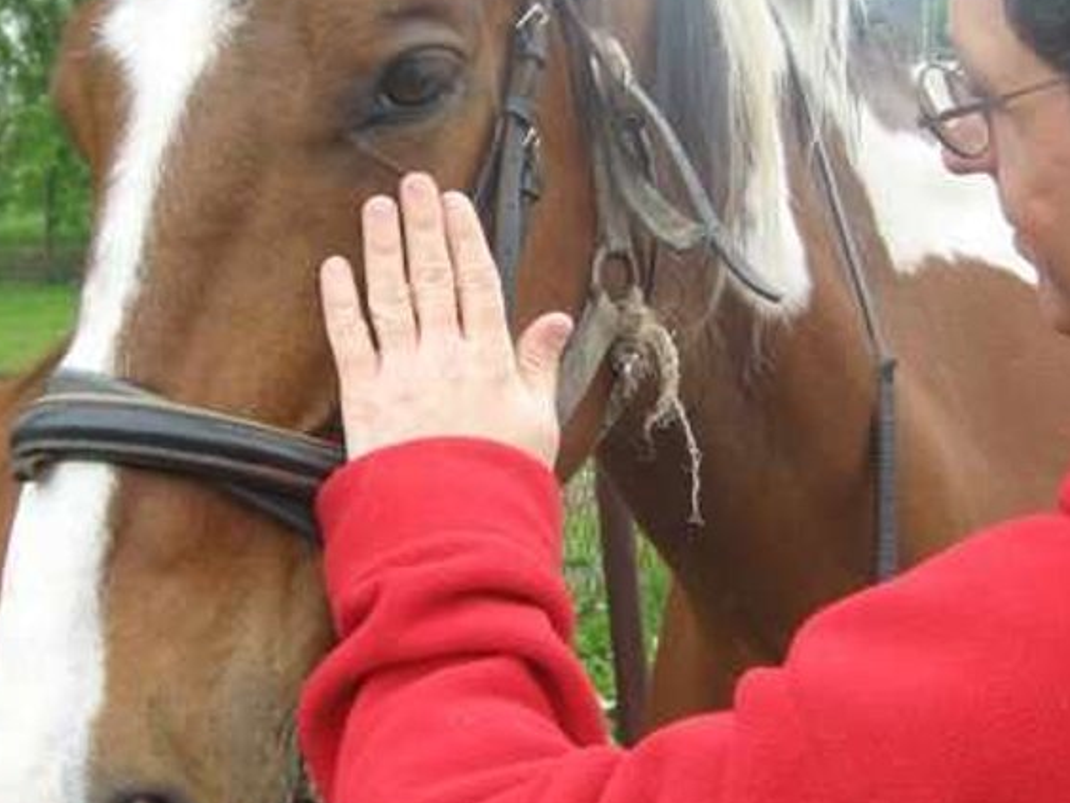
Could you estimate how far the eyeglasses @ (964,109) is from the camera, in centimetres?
126.7 cm

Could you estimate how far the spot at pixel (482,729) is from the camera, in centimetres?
114.9 cm

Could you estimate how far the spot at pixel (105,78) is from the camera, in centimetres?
158.6 cm

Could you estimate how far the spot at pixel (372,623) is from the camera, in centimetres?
120.6 cm

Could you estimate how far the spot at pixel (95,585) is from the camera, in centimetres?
144.0 cm

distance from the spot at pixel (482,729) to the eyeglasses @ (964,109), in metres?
0.443 m

